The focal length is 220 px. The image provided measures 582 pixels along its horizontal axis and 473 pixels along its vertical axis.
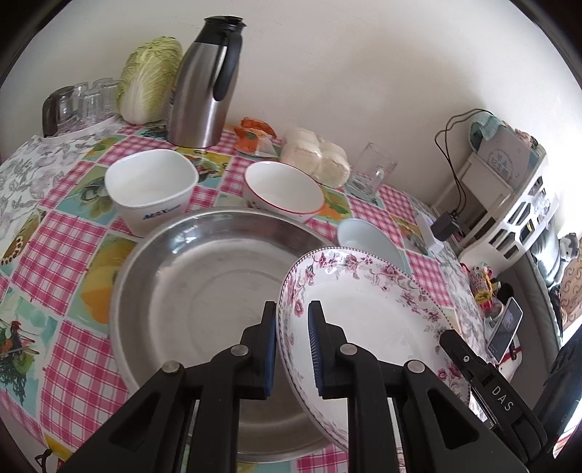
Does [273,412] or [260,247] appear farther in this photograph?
[260,247]

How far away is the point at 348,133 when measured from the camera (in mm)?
562

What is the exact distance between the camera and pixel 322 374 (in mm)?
69

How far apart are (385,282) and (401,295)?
0.021 m

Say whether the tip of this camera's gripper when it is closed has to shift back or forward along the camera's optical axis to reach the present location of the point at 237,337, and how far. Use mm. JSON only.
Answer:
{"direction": "forward", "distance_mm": 45}

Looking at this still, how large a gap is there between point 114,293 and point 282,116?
0.570 meters

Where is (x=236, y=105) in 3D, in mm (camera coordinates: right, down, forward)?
(-143, -384, 492)

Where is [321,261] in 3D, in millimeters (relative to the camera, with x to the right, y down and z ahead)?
(25, 9, 174)

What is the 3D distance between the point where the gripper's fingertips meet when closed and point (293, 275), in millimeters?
21

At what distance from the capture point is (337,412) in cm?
9.9

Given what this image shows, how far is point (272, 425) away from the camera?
0.420ft

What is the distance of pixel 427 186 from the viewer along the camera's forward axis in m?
0.683

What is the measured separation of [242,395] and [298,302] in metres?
0.085

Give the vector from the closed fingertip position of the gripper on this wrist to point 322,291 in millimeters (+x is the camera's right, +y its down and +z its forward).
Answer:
(25, -2, 43)

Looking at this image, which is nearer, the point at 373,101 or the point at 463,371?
the point at 463,371

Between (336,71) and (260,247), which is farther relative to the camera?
(336,71)

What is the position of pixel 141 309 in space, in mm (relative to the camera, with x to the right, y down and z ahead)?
(-118, 47, 145)

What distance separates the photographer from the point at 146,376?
0.107 meters

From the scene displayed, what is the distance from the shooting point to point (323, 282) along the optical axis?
177mm

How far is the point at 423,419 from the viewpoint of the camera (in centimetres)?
4.1

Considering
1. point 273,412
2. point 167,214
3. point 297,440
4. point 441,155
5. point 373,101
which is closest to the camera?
point 297,440

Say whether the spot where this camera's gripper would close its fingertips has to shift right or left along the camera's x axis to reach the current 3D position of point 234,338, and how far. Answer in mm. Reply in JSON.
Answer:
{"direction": "left", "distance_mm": 46}

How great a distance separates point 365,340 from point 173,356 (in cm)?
15.1

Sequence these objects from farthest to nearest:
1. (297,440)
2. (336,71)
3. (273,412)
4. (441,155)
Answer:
1. (441,155)
2. (336,71)
3. (273,412)
4. (297,440)

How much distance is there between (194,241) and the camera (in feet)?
0.693

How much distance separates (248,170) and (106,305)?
23.4cm
